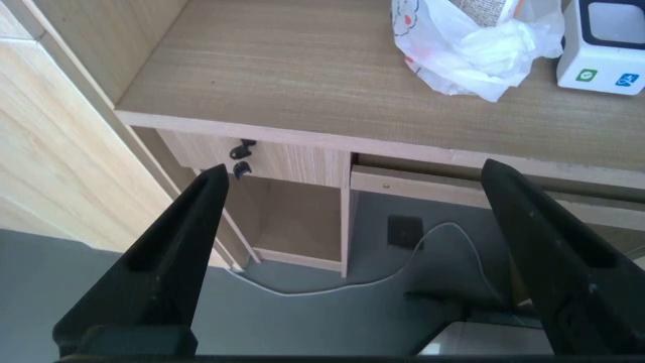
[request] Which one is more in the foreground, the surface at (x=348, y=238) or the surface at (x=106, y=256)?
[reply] The surface at (x=348, y=238) is closer.
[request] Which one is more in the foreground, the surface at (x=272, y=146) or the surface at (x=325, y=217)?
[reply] The surface at (x=272, y=146) is closer.
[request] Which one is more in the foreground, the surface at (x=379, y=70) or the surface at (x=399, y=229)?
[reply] The surface at (x=379, y=70) is closer.
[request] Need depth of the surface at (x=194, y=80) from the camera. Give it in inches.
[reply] 17 inches from the camera.
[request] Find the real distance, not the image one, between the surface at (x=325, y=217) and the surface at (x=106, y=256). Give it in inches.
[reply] The distance is about 28 inches.
